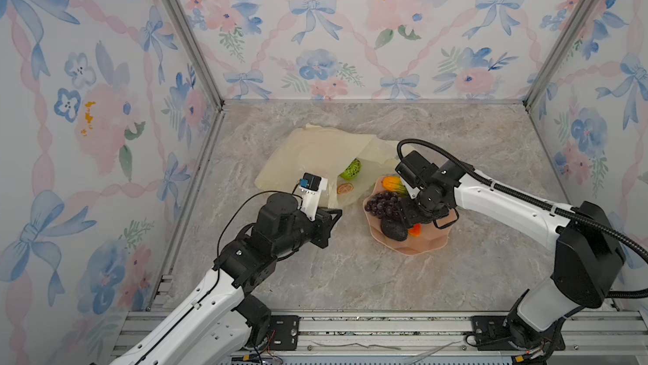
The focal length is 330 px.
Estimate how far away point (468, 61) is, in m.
1.152
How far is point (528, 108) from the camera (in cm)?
127.7
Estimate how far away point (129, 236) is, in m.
0.781
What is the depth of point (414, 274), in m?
0.849
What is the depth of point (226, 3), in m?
0.984
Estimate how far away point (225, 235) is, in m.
0.592
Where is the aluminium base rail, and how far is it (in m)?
(447, 345), 0.744 m
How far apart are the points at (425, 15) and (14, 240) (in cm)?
106.1
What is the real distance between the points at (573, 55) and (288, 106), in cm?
99.1
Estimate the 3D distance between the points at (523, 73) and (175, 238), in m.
1.287
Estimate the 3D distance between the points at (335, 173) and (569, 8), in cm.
88.1
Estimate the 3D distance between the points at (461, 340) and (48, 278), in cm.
83.7
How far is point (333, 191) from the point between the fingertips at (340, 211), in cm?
4.7
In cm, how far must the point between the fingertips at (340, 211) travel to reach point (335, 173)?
9.4
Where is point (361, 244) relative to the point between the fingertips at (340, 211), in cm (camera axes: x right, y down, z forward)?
5.1, 12.2, 13.4
